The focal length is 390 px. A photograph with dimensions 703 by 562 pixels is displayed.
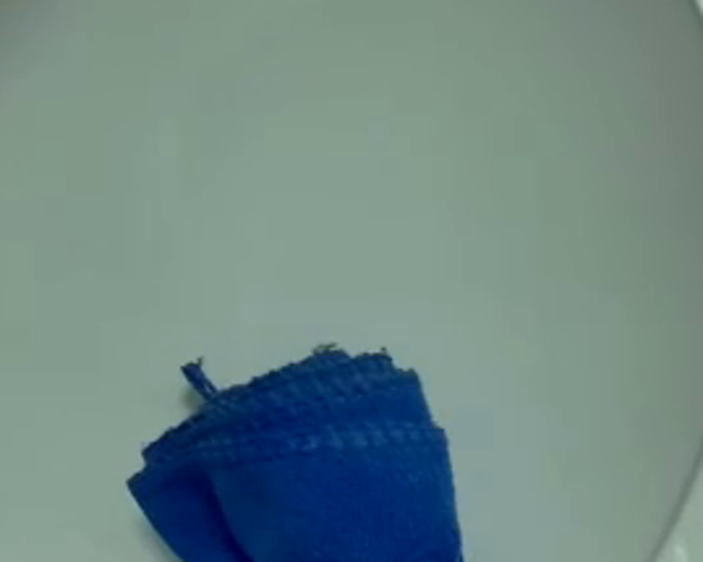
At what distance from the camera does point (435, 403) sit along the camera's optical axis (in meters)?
0.116

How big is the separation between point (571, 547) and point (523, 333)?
0.070 m

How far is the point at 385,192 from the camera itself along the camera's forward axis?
5.90 inches

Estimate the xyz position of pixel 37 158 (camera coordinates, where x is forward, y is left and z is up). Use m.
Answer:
(0.174, 0.151, 0.069)

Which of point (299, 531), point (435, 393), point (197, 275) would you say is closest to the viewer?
point (299, 531)

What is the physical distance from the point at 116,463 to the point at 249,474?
0.247ft

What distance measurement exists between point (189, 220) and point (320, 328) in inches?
2.68

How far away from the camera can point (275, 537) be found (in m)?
0.084

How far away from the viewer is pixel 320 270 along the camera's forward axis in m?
0.140

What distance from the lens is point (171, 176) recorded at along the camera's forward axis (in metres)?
0.161

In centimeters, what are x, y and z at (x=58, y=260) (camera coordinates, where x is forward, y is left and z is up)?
(15.4, 12.4, 1.6)

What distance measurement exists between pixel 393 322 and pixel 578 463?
2.94 inches

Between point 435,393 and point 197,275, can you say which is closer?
point 435,393

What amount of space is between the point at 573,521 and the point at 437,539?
0.153 ft

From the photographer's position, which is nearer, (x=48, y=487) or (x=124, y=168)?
(x=48, y=487)

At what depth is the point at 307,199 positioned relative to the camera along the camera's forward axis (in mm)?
151

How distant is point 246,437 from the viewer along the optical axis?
95 mm

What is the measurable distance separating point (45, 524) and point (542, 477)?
7.53 inches

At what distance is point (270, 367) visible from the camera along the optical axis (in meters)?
0.132

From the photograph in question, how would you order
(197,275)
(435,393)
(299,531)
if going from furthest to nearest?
(197,275) → (435,393) → (299,531)

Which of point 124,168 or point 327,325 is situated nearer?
point 327,325

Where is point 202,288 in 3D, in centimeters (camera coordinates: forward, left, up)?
(14.4, 5.5, -0.1)

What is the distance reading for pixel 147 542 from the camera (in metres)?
0.114
